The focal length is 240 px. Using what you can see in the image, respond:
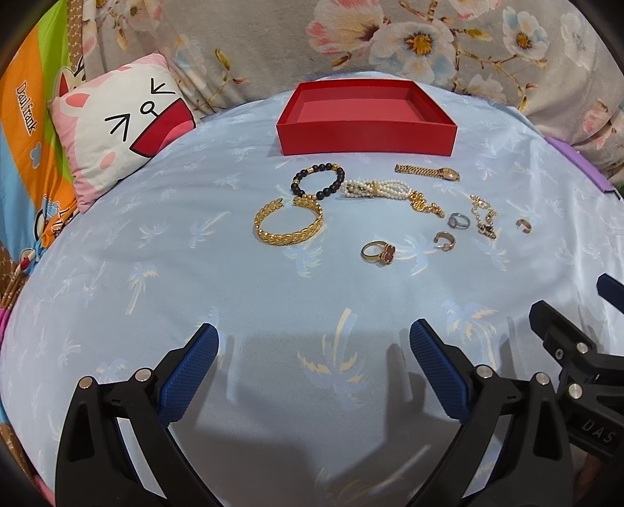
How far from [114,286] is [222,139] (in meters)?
0.347

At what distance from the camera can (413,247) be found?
17.2 cm

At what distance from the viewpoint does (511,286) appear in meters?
0.133

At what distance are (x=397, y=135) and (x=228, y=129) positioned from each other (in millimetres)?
340

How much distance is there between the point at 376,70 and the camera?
44.3 centimetres

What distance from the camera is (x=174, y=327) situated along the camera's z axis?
14.4 centimetres

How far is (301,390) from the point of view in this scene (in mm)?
112

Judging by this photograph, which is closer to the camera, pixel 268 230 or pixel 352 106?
pixel 268 230

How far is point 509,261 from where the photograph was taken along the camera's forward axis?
0.485ft

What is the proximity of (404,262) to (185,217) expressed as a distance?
0.729 feet

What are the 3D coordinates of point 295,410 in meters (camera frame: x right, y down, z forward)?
(-0.008, 0.081, 0.105)

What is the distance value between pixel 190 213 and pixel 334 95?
390mm

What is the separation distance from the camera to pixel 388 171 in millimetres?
254

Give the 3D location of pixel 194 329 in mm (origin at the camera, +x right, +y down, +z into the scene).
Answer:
(-80, 51, 143)

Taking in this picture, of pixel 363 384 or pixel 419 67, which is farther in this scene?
pixel 419 67

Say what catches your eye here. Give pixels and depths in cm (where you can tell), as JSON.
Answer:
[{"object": "pearl bracelet", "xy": [374, 190]}, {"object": "red-stone ring", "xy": [379, 251]}, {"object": "silver ring", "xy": [458, 221]}, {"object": "cartoon cat pillow", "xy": [120, 124]}, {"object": "gold watch", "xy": [427, 172], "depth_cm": 24.5}, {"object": "gold bangle", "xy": [288, 228]}]

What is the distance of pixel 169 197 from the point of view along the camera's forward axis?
0.908 ft
